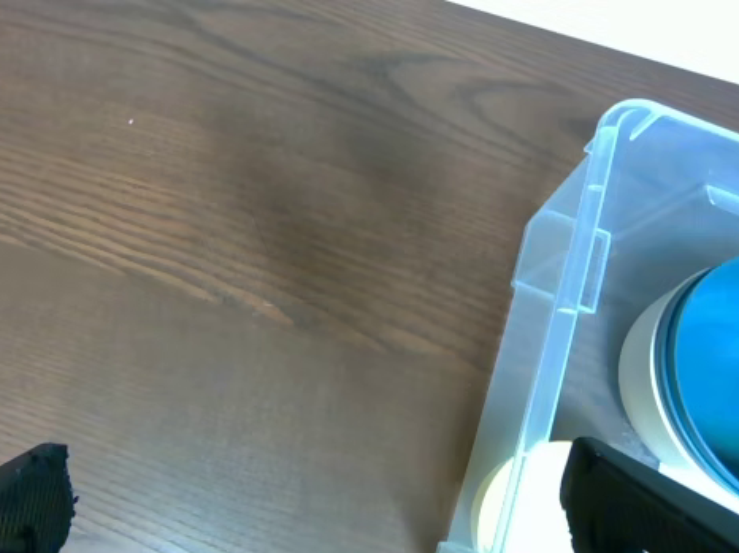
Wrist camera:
the blue bowl located at (738, 341) depth along approach from fingertips - 10 inches
the blue bowl located at (738, 341) left or right of hand - Right
